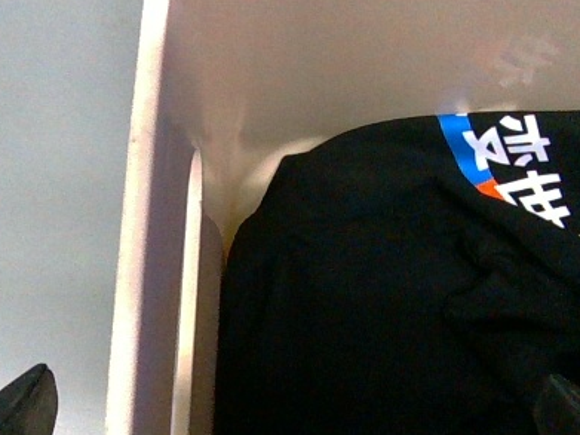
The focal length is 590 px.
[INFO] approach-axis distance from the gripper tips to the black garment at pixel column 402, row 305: 12.9 centimeters.
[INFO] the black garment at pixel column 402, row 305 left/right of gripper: Right.
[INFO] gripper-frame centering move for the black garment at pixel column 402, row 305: Right 5.8 centimeters, down 6.5 centimeters.
